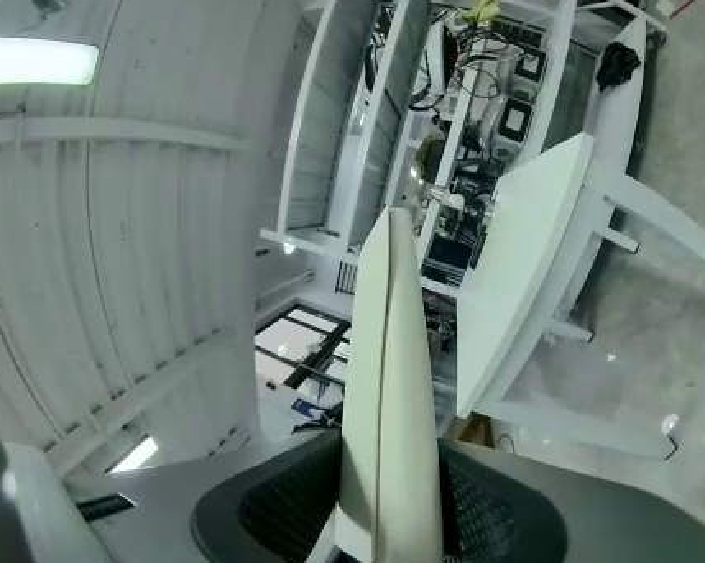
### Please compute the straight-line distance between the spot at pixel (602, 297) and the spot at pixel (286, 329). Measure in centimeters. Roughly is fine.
607 cm

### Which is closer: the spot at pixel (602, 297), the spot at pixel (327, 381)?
The spot at pixel (602, 297)

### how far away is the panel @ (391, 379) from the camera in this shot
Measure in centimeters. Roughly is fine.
9 cm

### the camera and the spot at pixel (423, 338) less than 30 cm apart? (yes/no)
Yes

